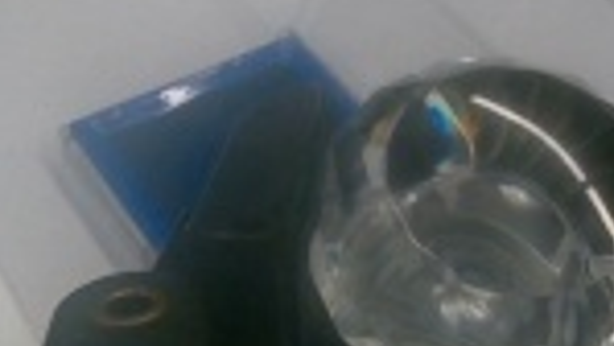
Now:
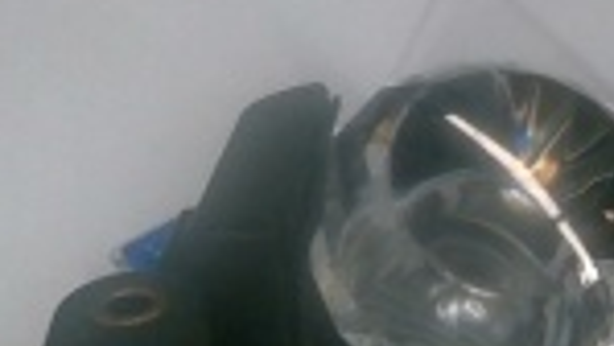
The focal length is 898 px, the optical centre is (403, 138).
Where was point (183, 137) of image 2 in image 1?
[122, 54]
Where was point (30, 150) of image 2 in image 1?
out of view
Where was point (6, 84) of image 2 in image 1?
out of view
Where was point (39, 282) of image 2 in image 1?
out of view
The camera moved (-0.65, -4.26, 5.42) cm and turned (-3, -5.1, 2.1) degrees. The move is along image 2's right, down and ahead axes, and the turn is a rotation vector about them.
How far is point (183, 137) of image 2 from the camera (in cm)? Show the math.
In image 1: (122, 54)
Lens distortion: small
Without the rotation = (122, 54) rotated by (3, 5.1, -2.1) degrees = (203, 18)
Disparity in y = 18 - 137 = -119 px
Pixels from centre = 18 - 138 = -120 px
Depth = (focal length * move down - pixels from centre * move ahead) / disparity = (898 * (-4.26) - (-120) * 5.42) / (-119) = (-3825.48 - (-650.4)) / (-119) = -3175.08 / (-119) = 26.7 cm
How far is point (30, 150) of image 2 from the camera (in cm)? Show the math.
In image 1: out of view, so can't triangulate
Depth: about 25.6 cm
